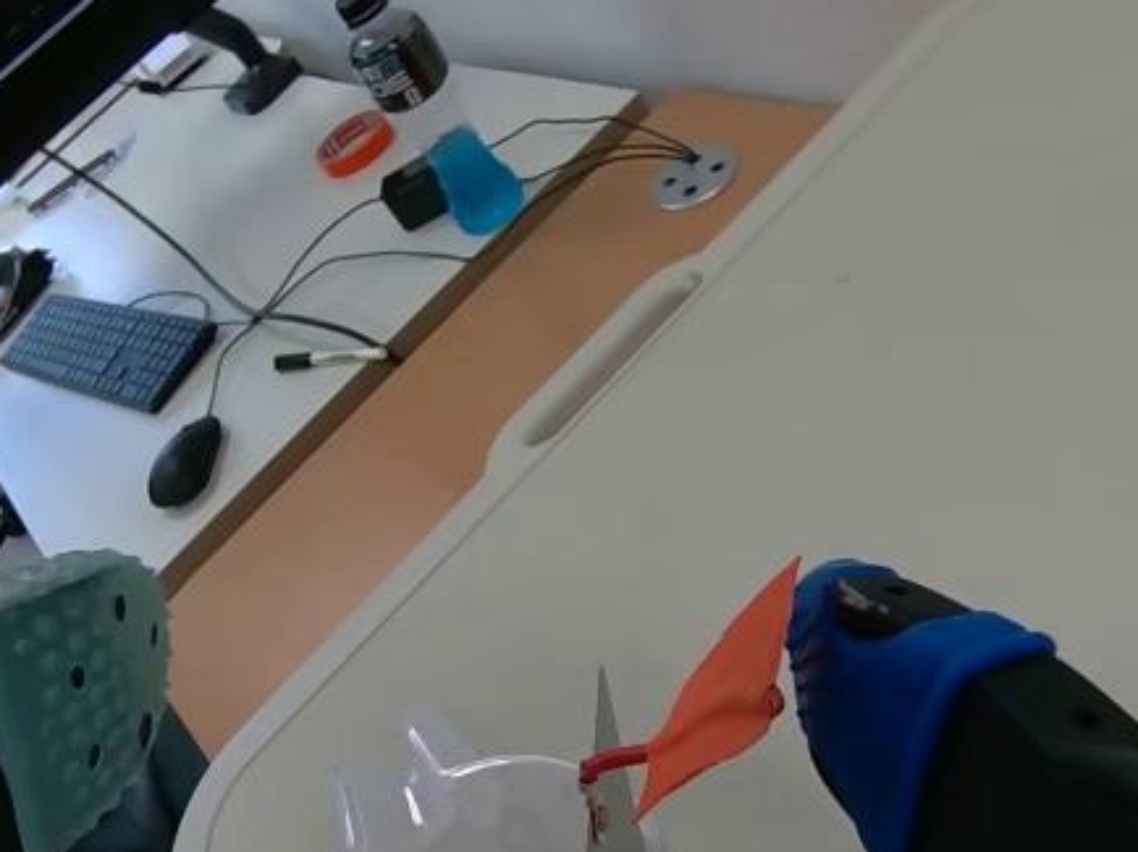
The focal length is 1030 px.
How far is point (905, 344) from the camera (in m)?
0.359
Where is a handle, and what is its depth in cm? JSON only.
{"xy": [646, 313], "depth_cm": 44.7}
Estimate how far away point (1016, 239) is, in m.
0.363
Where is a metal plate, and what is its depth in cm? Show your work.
Location: (698, 182)
Edges: (654, 197), (736, 156)
Span in pixels = √((736 - 654)² + (197 - 156)²) = 92 px
True span ≈ 7.4 cm
Distance = focal length × true span / span in pixels = 1030 × 7.4 / 92 = 82.8 cm
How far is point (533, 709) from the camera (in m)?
0.345
